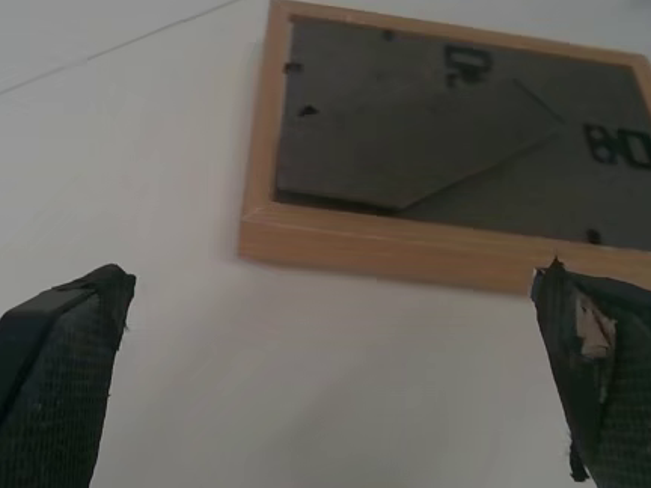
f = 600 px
From the viewpoint of this photo, pixel x=110, y=342 is nine centimetres away.
Looking at pixel x=475, y=158 and pixel x=229, y=15, what sits nearer the lens is pixel x=475, y=158.
The camera's distance to pixel x=647, y=422 comes out to seven centimetres.
Pixel x=409, y=61 lies at roughly twenty-five centimetres from the camera.
In camera coordinates, pixel x=514, y=92 has a depth of twenty-four centimetres.
From where the picture was taken, pixel x=615, y=85 is about twenty-six centimetres away.
